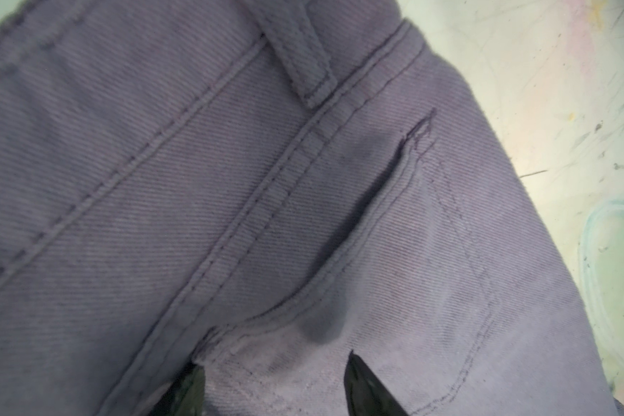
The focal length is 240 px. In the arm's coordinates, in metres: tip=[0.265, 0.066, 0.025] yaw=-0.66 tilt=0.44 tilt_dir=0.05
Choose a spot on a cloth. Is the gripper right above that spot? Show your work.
Cloth: at (177, 215)
Where the gripper would land: (274, 345)
Error right in the image ≈ -0.034 m
Error up in the image ≈ 0.053 m
Image right, in the arm's axes = (cos(yaw), sin(yaw)) = (cos(-0.66), sin(-0.66)) = (0.790, -0.613)
Image up, in the arm's axes = (-sin(yaw), cos(yaw)) = (0.613, 0.790)
Move = error right × image right + error up × image up = -0.034 × (0.790, -0.613) + 0.053 × (0.613, 0.790) = (0.006, 0.063) m
Target = tip + move = (0.265, 0.066) + (0.006, 0.063) = (0.271, 0.129) m
Length of the move = √(0.006² + 0.063²) = 0.063 m
Lined up (within 0.02 m)? 0.063 ≥ 0.02, so no
